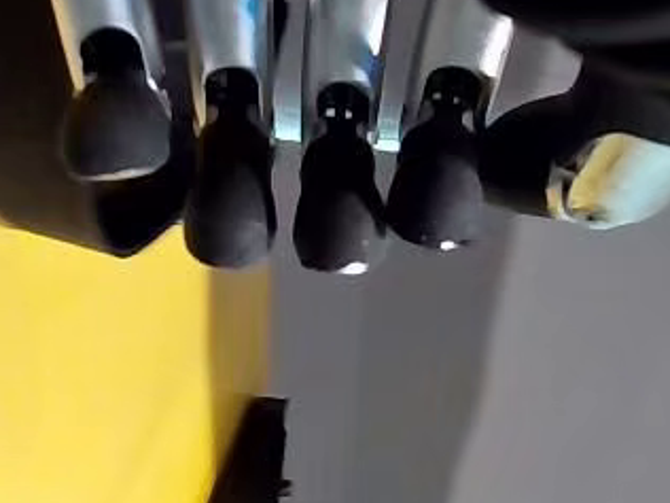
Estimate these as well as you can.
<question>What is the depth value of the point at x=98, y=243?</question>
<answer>About 6.7 inches.</answer>
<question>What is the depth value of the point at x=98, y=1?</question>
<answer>About 4.0 inches.</answer>
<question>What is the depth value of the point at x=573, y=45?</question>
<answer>About 2.7 inches.</answer>
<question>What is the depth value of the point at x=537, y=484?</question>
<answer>About 34.2 inches.</answer>
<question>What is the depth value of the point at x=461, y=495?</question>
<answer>About 35.3 inches.</answer>
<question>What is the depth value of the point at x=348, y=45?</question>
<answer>About 4.5 inches.</answer>
